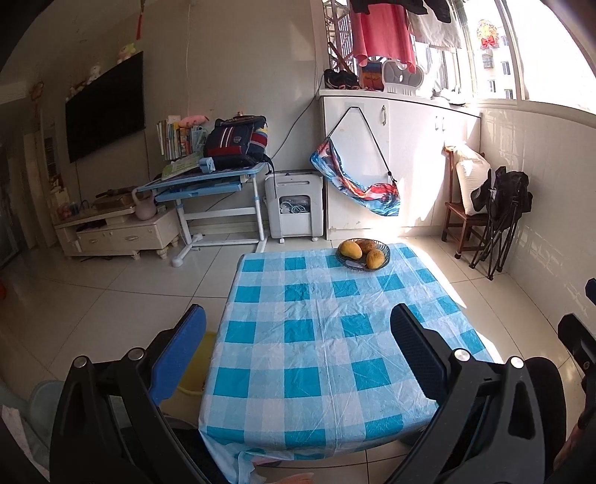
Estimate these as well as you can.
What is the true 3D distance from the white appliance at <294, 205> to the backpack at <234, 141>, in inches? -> Approx. 22.6 inches
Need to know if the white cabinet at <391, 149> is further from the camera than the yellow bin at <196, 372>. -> Yes
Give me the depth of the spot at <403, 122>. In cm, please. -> Approx. 117.4 centimeters
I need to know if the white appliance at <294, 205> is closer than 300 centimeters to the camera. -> Yes
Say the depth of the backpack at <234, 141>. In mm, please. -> Approx. 1086 millimeters
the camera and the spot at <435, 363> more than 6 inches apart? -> No
